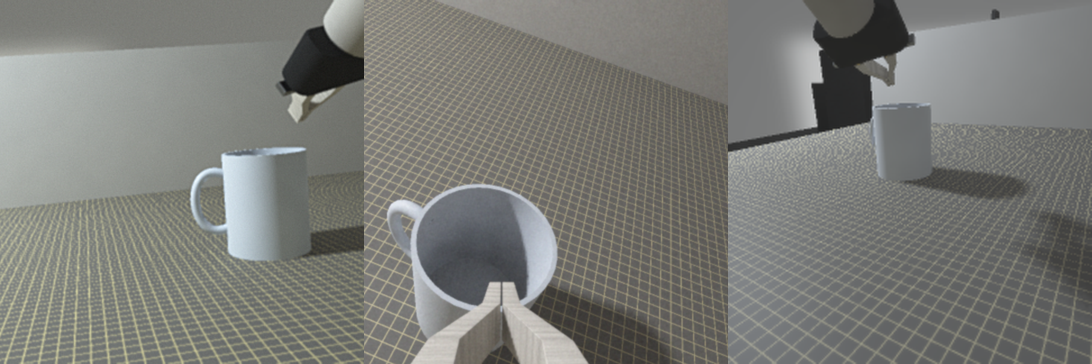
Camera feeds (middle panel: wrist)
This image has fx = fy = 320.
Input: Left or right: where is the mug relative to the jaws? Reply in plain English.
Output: Hmm, left.
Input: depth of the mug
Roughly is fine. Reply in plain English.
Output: The depth is 29 cm.
